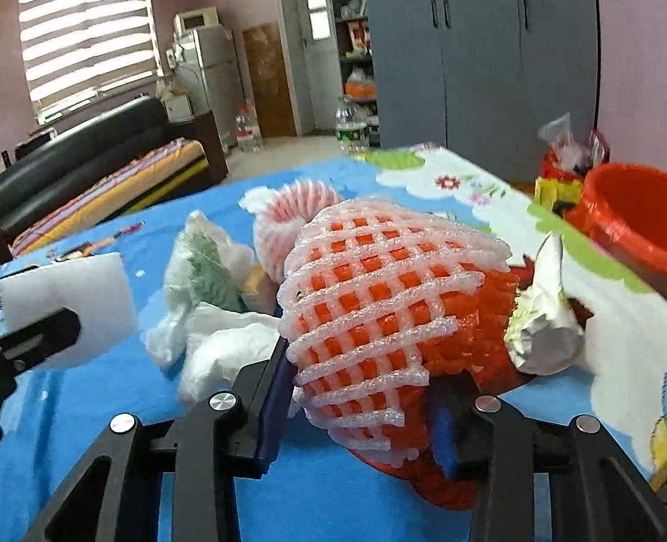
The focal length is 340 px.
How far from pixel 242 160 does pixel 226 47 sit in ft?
4.38

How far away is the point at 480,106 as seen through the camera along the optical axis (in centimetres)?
148.7

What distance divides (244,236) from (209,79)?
3.22m

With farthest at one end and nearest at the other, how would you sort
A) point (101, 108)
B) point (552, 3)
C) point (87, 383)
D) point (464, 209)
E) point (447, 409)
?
point (101, 108)
point (552, 3)
point (464, 209)
point (87, 383)
point (447, 409)

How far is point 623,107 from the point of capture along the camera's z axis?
791mm

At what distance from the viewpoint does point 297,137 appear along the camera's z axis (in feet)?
10.45

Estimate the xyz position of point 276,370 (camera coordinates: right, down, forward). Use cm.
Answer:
(-1.7, 2.9, 9.6)

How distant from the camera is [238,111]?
323.4 cm

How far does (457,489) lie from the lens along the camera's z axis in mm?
142

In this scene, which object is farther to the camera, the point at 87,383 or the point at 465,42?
the point at 465,42

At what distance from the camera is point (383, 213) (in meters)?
0.11

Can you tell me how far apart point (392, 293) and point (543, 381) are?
163mm

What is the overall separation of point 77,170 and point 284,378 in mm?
2596

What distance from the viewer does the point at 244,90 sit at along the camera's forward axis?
322.1 cm

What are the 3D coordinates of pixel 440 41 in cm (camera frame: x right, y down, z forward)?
(52.5, -114.7, 137.3)

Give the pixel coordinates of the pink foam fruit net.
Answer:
(385, 315)

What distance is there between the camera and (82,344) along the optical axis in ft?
0.43
